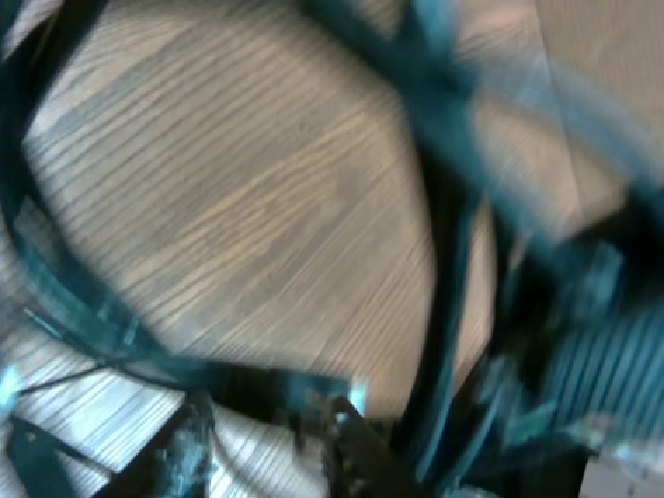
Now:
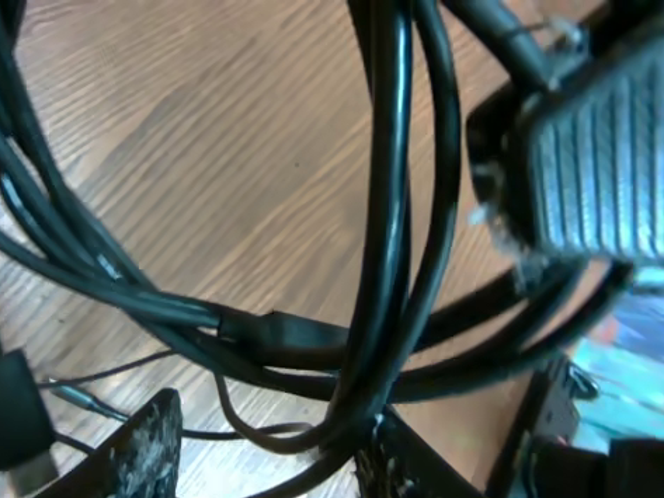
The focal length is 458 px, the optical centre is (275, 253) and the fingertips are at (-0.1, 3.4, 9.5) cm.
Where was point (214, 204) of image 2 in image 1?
[219, 146]
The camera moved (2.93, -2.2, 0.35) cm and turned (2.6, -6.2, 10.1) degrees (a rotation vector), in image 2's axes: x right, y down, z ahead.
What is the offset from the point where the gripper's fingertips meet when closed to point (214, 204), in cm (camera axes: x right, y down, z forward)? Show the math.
In image 1: (219, 146)
Lens distortion: small
With the camera's turn undone = (219, 146) rotated by (-2.6, 6.2, -10.1) degrees = (253, 175)
Shift in x = 253 - 214 = 39 px
Pixels from centre = 253 - 275 = -22 px
Depth = (focal length · move right - pixels from centre · move ahead) / shift = (458 · 2.93 - (-22) · 0.35) / 39 = (1341.94 - (-7.7)) / 39 = 1349.64 / 39 = 34.6 cm
Right of the camera = (x - centre x) · depth / focal length = (214 - 275) · 34.6 / 458 = -4.6 cm
Down from the camera = (y - centre y) · depth / focal length = (204 - 253) · 34.6 / 458 = -3.7 cm
Offset = (right, down, depth) - fingertips = (-4.6, -3.7, 34.6) - (-0.1, 3.4, 9.5) = (-4.5, -7.1, 25.1) cm
Between the fingers? no
